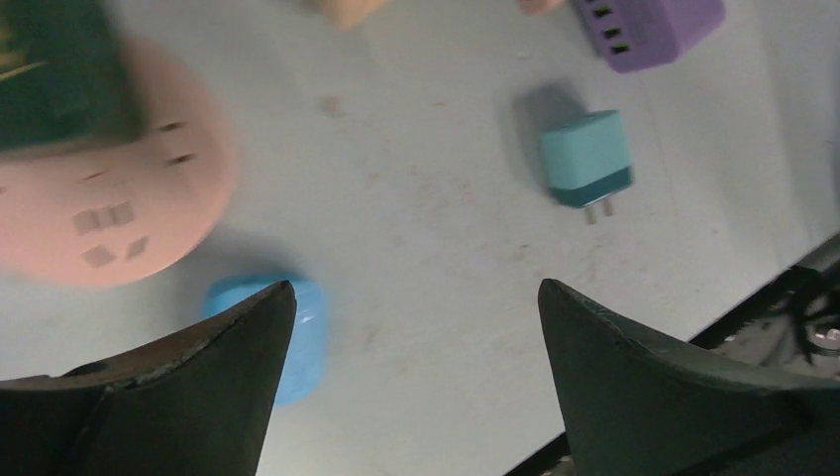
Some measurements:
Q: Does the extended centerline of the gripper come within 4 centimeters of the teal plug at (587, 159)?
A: no
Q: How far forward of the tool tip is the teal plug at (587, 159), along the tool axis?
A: 9 centimeters
